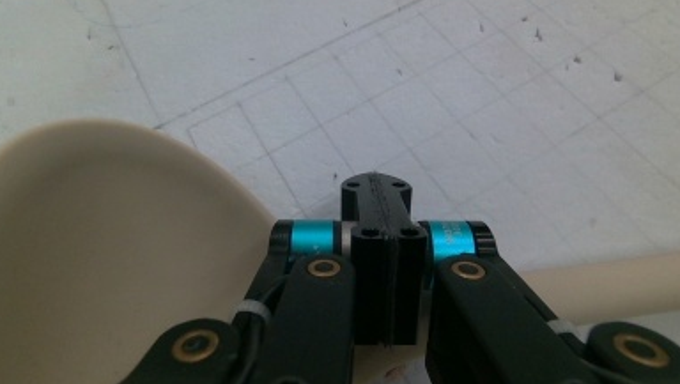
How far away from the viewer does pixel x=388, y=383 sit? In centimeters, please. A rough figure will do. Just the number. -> 8
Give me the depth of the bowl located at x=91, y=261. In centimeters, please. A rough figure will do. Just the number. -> 10
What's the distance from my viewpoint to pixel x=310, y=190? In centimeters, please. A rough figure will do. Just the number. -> 12
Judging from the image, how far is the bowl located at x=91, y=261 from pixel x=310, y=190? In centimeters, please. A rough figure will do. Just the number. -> 6
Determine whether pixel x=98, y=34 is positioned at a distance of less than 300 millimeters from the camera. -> Yes.
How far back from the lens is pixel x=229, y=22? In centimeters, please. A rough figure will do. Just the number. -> 15
